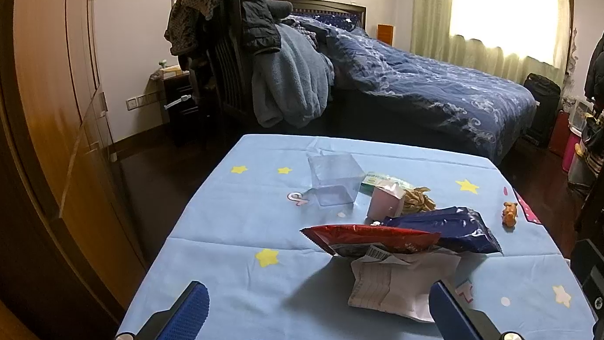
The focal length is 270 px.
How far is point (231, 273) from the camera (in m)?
0.270
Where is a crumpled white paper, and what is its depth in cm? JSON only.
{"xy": [397, 286], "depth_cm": 23.2}
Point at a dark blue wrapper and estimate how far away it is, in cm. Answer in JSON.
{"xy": [454, 229], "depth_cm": 23.8}
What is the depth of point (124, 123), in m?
1.631
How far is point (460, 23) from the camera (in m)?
2.422
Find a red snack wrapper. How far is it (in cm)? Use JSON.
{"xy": [366, 240], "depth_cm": 22.7}
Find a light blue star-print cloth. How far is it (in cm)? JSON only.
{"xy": [243, 326], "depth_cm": 22.1}
